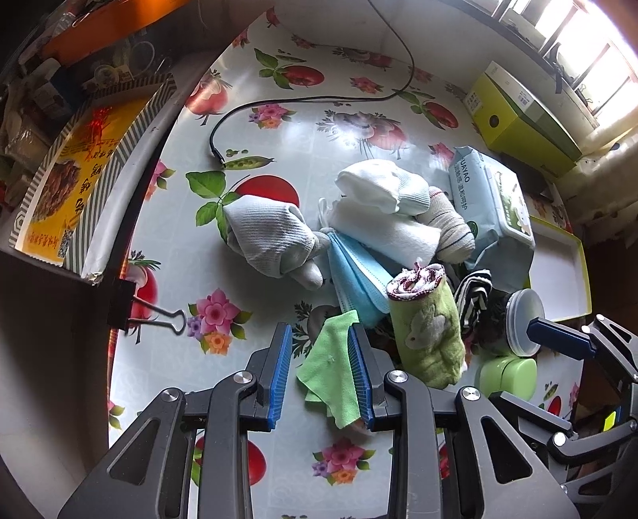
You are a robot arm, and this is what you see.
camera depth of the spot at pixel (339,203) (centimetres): 21
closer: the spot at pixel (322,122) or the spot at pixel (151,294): spot at pixel (151,294)
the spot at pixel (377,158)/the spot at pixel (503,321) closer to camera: spot at pixel (503,321)
